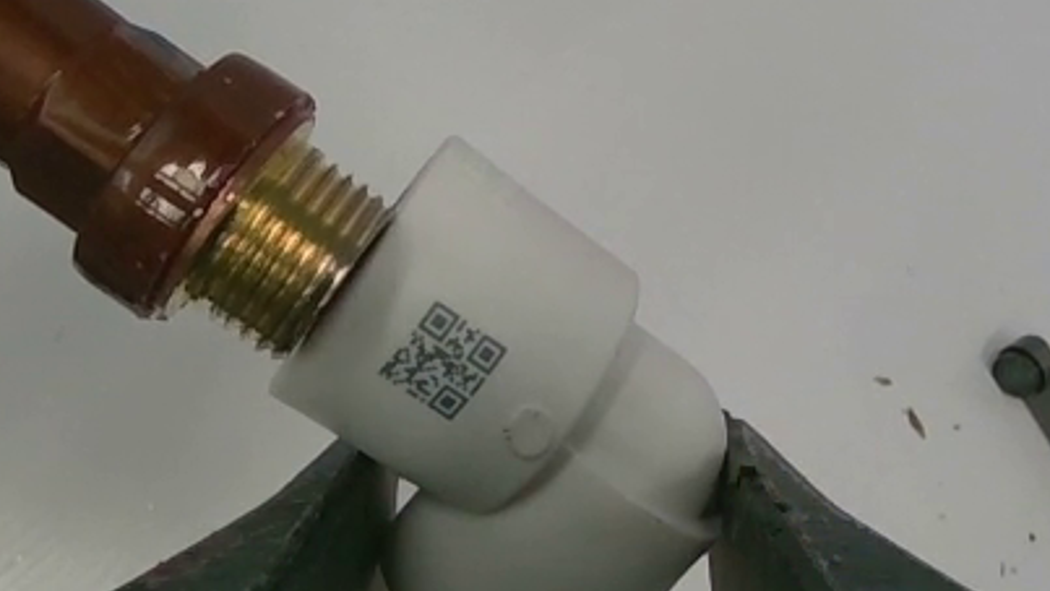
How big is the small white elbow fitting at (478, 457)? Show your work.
Actual size ≈ 4.6 cm
Endpoints: (386, 562), (634, 280)
Size in pixels = √((634 - 386)² + (562 - 280)²) = 376 px
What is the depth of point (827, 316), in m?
0.47
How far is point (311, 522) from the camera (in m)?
0.10
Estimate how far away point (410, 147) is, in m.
0.42
